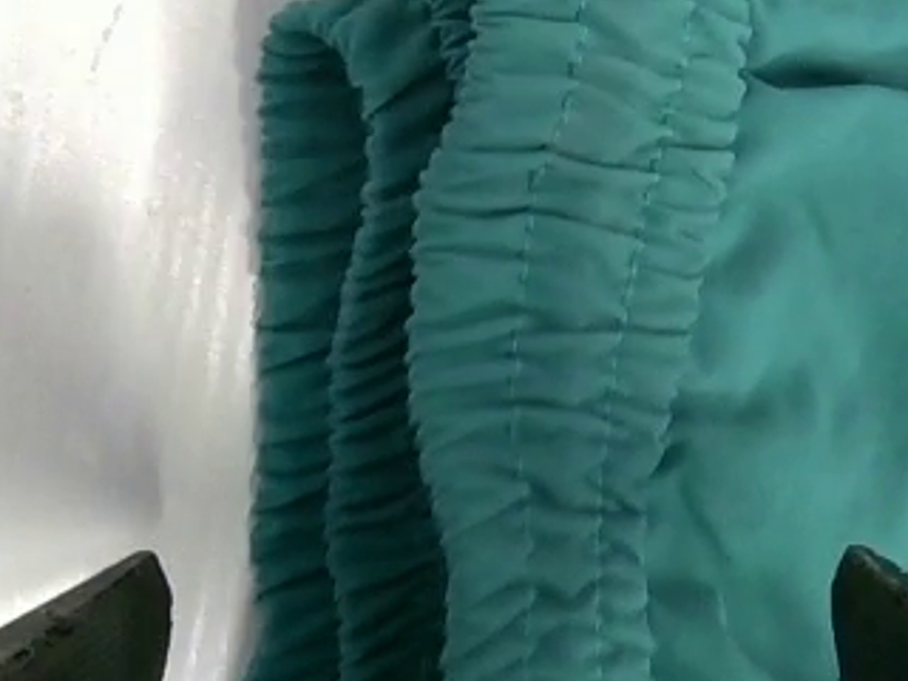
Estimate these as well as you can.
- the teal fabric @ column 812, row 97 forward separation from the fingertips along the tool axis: 10 cm
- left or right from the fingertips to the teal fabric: right
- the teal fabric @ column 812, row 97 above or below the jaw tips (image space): above
